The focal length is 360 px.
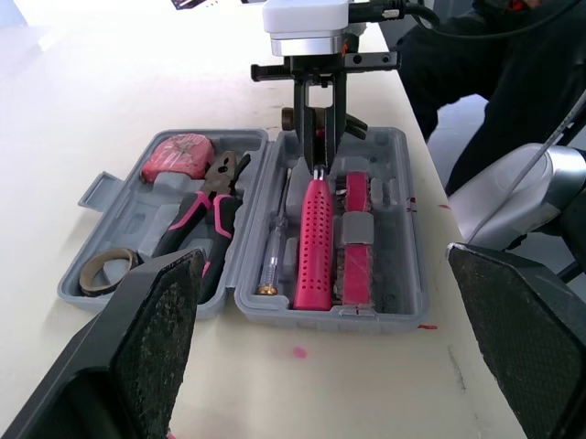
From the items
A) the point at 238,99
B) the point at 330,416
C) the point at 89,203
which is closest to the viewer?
the point at 330,416

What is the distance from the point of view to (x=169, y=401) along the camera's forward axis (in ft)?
0.24

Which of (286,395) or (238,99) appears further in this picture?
(238,99)

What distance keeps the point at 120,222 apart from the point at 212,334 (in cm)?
12.9

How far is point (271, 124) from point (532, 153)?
0.936ft

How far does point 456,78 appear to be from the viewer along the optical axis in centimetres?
84.7

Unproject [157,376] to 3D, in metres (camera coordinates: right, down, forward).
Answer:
(-0.026, 0.030, 0.069)

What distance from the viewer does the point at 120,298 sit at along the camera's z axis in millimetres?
68

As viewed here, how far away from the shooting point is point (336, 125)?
0.852 ft

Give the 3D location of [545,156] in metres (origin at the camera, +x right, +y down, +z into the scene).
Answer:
(0.261, -0.068, 0.370)

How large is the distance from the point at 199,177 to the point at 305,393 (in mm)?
196

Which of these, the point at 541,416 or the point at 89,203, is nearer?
the point at 541,416

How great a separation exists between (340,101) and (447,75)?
733mm

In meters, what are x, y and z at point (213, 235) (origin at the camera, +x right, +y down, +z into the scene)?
(-0.059, 0.010, 0.267)

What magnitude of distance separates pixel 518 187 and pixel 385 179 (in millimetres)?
202

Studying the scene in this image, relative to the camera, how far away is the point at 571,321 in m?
0.06

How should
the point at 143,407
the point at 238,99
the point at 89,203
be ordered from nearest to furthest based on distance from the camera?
1. the point at 143,407
2. the point at 89,203
3. the point at 238,99

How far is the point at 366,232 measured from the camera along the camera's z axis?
0.24 metres

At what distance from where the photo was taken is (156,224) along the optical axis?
10.96 inches

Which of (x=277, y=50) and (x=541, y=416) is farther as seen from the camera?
(x=277, y=50)

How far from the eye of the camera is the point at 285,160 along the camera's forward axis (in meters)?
0.32

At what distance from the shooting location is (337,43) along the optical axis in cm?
19.0

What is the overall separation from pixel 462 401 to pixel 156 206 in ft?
0.84
